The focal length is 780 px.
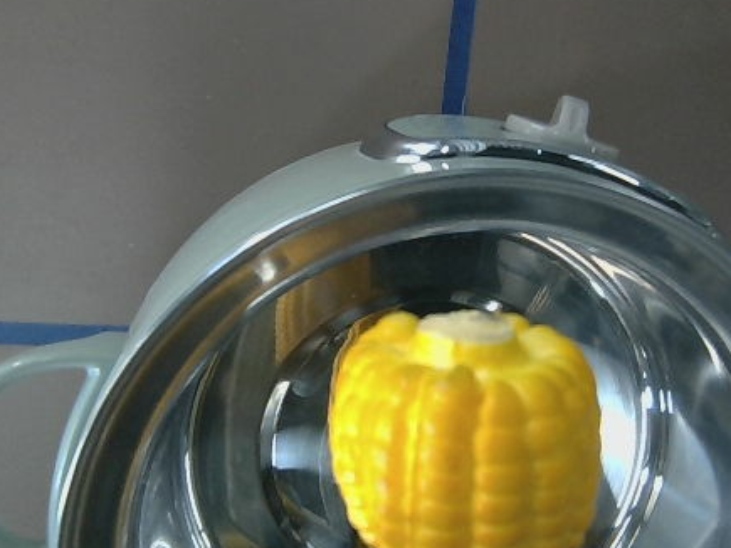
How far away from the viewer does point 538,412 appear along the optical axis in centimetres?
12.5

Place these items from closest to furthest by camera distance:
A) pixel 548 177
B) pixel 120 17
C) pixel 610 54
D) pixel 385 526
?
pixel 385 526
pixel 548 177
pixel 120 17
pixel 610 54

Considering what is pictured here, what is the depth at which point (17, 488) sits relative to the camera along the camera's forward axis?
35.1cm

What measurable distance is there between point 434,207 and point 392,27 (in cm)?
14.4

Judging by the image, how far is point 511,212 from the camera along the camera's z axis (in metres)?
0.214

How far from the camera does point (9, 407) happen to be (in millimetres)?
343

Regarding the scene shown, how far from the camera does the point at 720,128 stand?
0.349m

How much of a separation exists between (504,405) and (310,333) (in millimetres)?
153

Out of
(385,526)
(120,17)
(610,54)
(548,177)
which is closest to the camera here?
(385,526)

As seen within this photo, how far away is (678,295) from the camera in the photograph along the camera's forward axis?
236 millimetres

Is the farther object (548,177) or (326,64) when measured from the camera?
(326,64)

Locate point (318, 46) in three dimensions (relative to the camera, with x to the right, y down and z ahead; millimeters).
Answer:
(-19, -95, 326)

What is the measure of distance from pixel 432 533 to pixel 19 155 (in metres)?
0.264

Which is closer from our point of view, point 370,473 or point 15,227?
point 370,473

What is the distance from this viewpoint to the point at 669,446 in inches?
11.95

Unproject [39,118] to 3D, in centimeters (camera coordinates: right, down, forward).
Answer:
(-13.1, -6.3, 32.1)

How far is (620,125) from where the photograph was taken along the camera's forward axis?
0.344 meters

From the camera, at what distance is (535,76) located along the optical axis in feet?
1.105

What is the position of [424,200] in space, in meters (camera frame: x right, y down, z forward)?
(0.016, -0.020, 0.209)

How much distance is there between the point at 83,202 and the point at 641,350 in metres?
0.234

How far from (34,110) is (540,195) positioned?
0.705ft

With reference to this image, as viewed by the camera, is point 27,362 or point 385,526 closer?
point 385,526

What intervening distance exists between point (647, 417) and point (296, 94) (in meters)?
0.197
